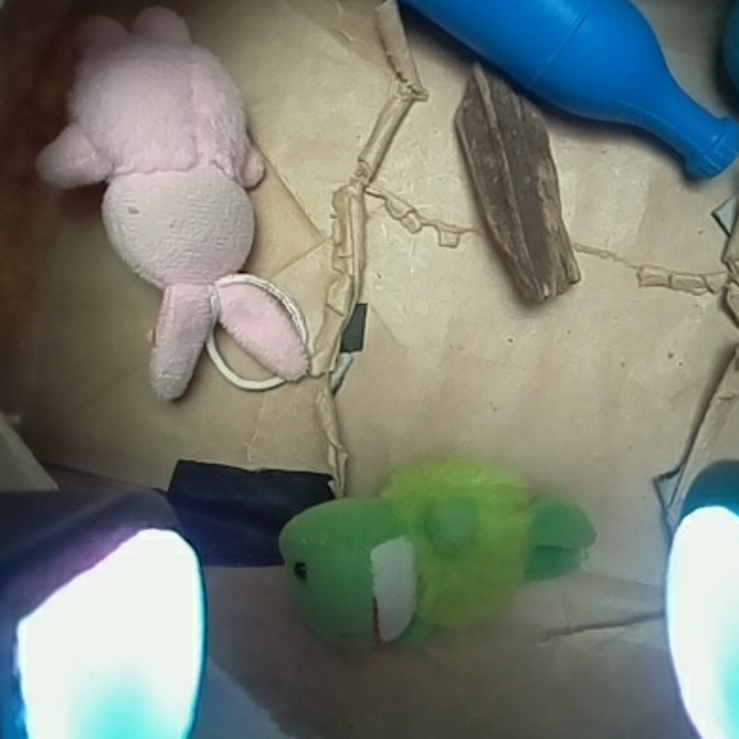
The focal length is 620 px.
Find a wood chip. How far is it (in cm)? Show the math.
Pixel: (517, 183)
Edges: (486, 70), (544, 303)
Span in pixels = sqrt((544 - 486)**2 + (303 - 70)**2) = 240 px
Actual span ~ 6.6 cm
Distance = focal length * actual span / span in pixels = 620 * 6.6 / 240 = 17.1 cm
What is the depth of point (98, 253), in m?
0.18
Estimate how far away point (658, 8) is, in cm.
17.6
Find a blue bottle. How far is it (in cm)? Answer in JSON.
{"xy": [547, 16], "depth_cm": 15.0}
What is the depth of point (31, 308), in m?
0.18
